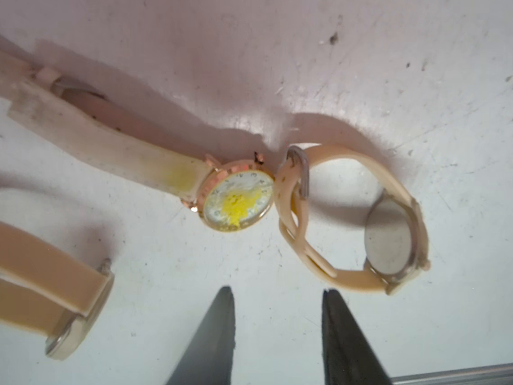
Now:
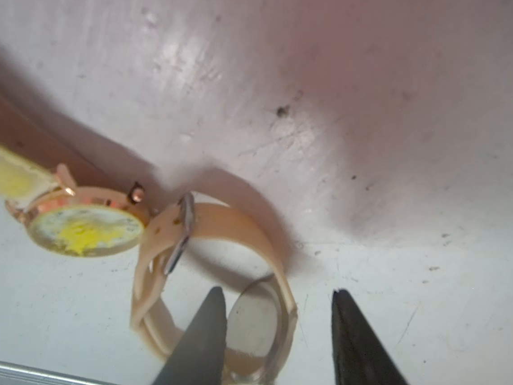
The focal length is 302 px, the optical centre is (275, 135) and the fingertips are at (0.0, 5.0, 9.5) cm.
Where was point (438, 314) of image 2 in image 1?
out of view
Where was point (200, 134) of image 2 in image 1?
[285, 90]
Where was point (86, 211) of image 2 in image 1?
[232, 183]
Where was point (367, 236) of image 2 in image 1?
[443, 114]
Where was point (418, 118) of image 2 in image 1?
out of view
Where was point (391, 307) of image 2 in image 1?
[500, 179]
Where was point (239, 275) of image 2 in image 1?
[357, 208]
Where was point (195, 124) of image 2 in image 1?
[279, 84]
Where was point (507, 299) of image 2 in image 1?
out of view
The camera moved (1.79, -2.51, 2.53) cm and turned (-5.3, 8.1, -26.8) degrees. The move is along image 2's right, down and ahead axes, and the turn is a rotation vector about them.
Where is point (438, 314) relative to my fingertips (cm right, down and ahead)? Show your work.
Match in image 1: out of view, so can't triangulate
Depth ~ 14.0 cm
Right of the camera ~ 7.6 cm
Down from the camera ~ 7.8 cm
From the fingertips = (right, down, depth) - fingertips = (7.6, 7.8, 14.0) - (0.0, 5.0, 9.5) = (7.6, 2.8, 4.5) cm
Is that point where the fingertips would close? no
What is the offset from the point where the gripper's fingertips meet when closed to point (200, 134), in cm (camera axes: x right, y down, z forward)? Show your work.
Match in image 1: (285, 90)
Lens distortion: small
Without the rotation = (285, 90) rotated by (5.3, -8.1, 26.8) degrees = (270, 62)
Shift in y = 62 - 134 = -72 px
Pixels from centre = 62 - 135 = -73 px
Depth = (focal length * move down - pixels from centre * move ahead) / shift = (302 * (-2.51) - (-73) * 2.53) / (-72) = (-758.02 - (-184.69)) / (-72) = -573.33 / (-72) = 8.0 cm
Right of the camera = (x - centre x) * depth / focal length = (200 - 275) * 8.0 / 302 = -2.0 cm
Down from the camera = (y - centre y) * depth / focal length = (134 - 135) * 8.0 / 302 = 0.0 cm
From the fingertips = (right, down, depth) - fingertips = (-2.0, 0.0, 8.0) - (0.0, 5.0, 9.5) = (-2.0, -5.0, -1.5) cm
Is that point where the fingertips would close? no
